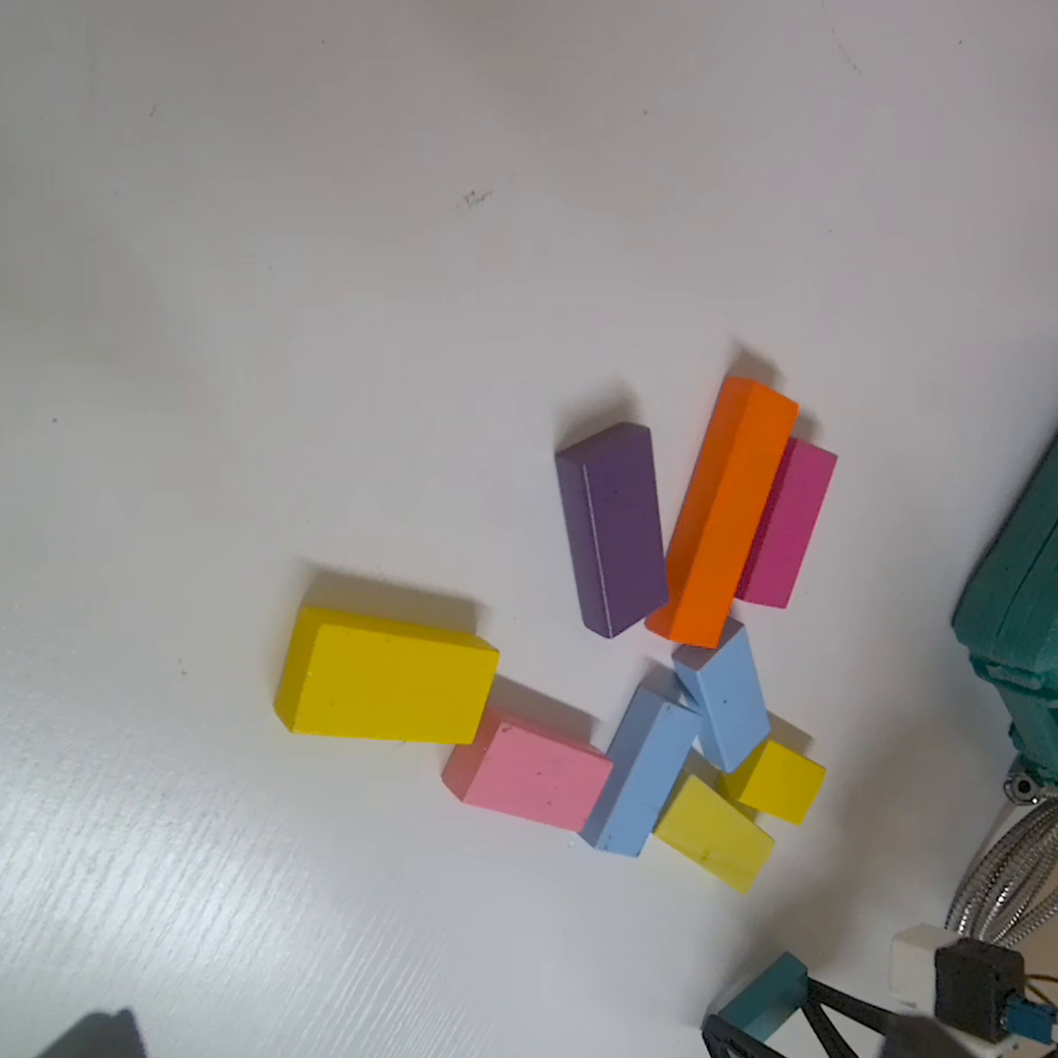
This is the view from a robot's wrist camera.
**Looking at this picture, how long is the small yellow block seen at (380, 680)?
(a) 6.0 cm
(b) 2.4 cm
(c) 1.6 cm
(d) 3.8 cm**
(a)

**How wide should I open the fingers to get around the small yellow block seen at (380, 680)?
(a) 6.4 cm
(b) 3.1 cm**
(b)

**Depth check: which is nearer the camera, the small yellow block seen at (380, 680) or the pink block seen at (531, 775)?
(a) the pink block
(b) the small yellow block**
(b)

